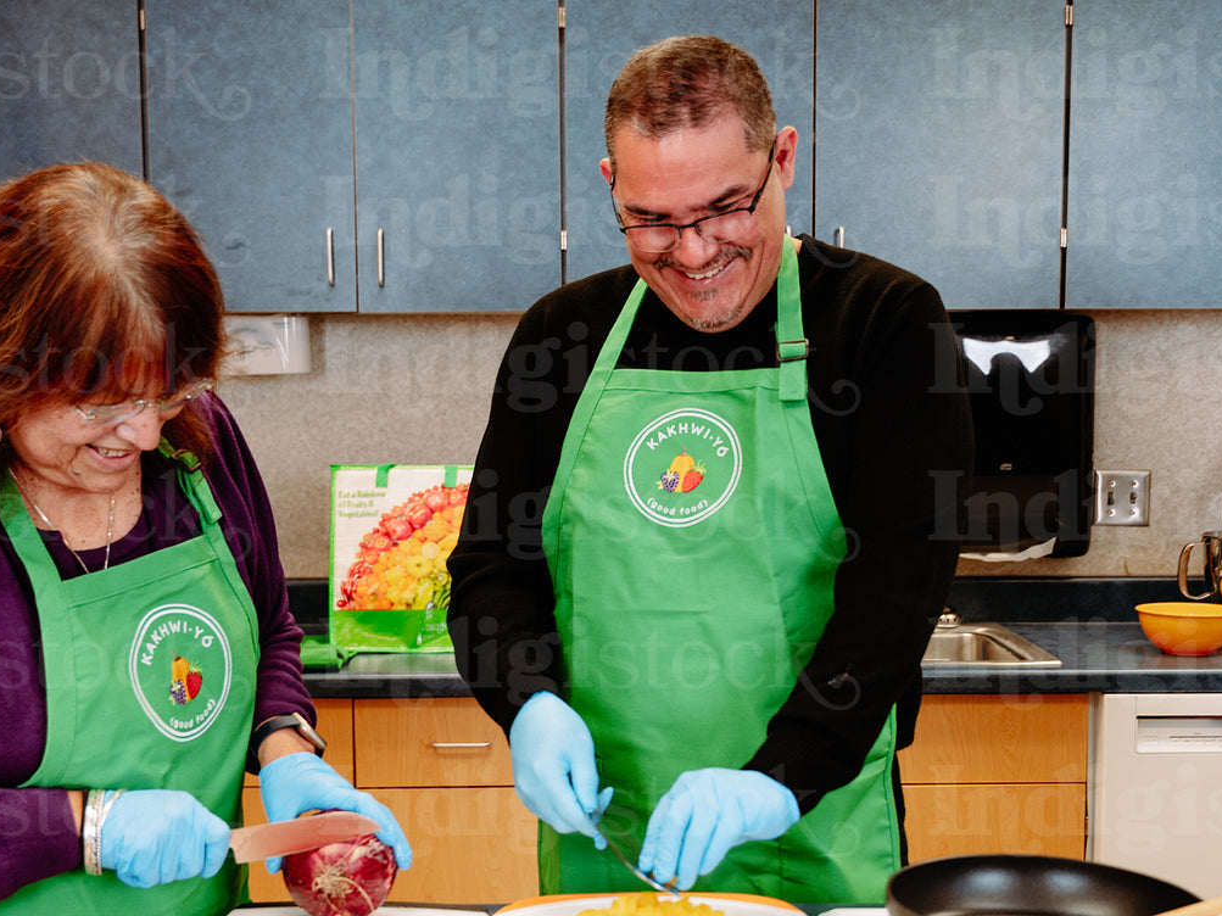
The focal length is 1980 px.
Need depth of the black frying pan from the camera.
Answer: about 173 cm
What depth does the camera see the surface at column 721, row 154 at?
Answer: about 185 cm
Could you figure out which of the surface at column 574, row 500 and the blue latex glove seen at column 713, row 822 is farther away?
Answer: the surface at column 574, row 500
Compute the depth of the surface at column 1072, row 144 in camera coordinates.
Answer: about 329 cm
